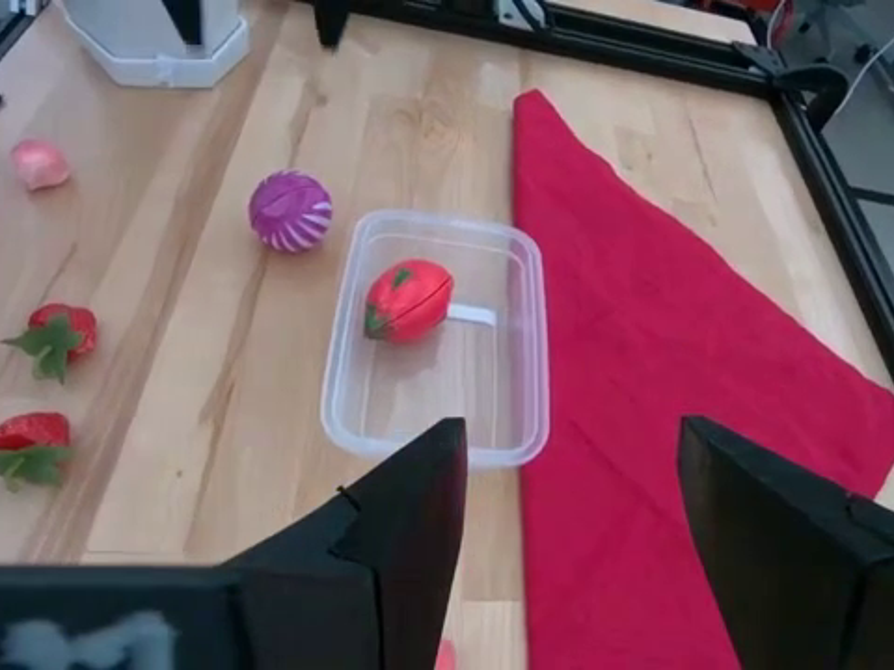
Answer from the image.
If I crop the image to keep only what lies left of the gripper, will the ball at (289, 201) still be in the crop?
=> yes
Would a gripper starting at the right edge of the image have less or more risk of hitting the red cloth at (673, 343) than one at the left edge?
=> more
